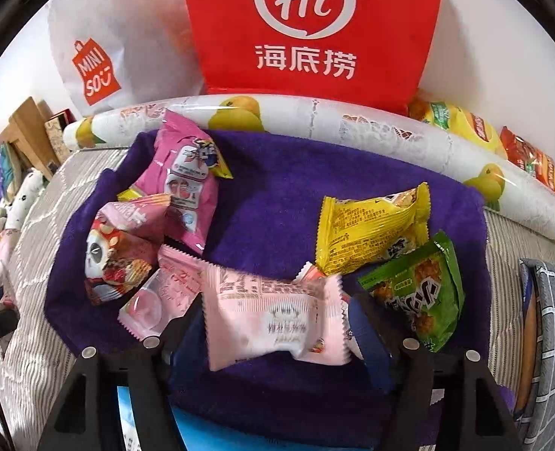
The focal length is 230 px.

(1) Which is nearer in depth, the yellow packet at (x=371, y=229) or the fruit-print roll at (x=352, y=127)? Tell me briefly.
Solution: The yellow packet, by the look of it.
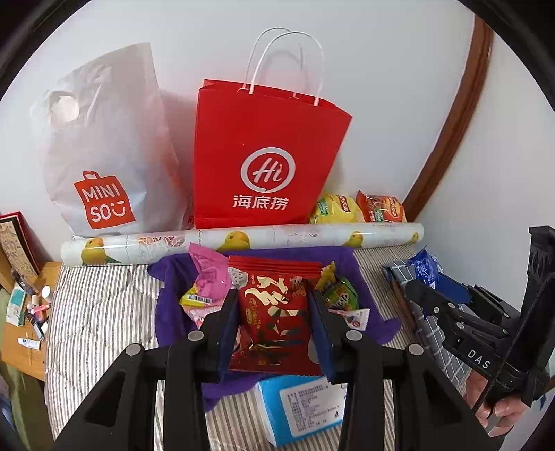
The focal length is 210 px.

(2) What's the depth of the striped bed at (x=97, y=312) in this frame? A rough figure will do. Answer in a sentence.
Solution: That's 24 cm.
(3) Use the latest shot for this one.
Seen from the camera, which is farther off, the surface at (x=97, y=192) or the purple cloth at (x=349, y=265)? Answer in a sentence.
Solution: The purple cloth at (x=349, y=265) is the farther one.
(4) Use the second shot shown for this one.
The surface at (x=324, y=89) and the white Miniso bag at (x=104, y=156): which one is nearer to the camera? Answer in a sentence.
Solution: The white Miniso bag at (x=104, y=156) sits closer.
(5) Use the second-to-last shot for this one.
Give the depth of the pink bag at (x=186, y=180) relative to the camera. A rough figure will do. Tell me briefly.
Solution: About 15 cm from the camera.
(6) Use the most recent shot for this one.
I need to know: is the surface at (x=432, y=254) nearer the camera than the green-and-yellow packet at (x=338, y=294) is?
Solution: No.
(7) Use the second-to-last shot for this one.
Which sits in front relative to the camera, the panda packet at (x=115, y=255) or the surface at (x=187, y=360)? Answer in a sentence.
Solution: That would be the surface at (x=187, y=360).
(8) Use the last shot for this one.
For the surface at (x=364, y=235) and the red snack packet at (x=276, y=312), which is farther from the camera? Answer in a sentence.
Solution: The surface at (x=364, y=235) is farther.
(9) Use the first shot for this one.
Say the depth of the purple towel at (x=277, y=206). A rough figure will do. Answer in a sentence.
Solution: It's 19 cm away.
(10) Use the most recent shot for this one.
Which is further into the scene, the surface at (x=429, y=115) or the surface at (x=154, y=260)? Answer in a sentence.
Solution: The surface at (x=429, y=115) lies farther out.
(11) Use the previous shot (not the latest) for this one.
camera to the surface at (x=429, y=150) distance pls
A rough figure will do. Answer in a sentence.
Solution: The depth is 16 cm.
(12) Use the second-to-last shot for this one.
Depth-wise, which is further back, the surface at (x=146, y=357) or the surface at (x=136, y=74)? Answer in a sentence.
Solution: The surface at (x=136, y=74) sits farther back.
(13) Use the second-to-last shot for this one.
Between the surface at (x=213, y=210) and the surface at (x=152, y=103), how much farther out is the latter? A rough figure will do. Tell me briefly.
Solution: Roughly 3 cm farther from the camera.
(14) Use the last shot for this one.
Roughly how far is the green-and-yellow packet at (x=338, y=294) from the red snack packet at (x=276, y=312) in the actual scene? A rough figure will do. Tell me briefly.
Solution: Just about 25 cm.
